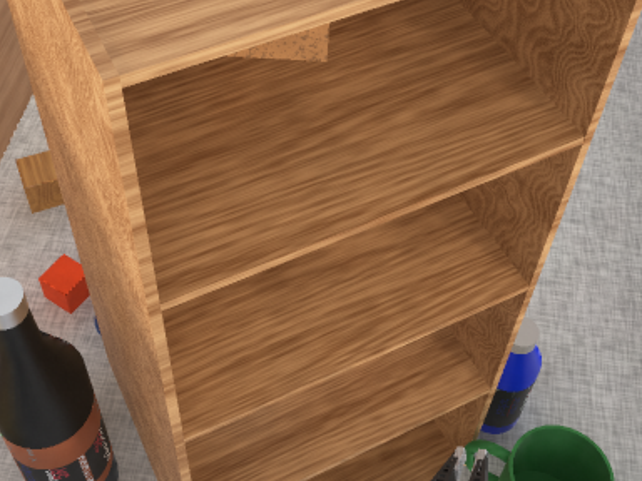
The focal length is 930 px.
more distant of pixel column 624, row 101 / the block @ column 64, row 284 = pixel column 624, row 101
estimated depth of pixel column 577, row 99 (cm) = 50.2
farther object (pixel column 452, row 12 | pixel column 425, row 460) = pixel column 425, row 460
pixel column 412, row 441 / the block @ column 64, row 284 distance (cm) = 37.0
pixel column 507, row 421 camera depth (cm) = 87.2
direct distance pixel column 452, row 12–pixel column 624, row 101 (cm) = 66.4
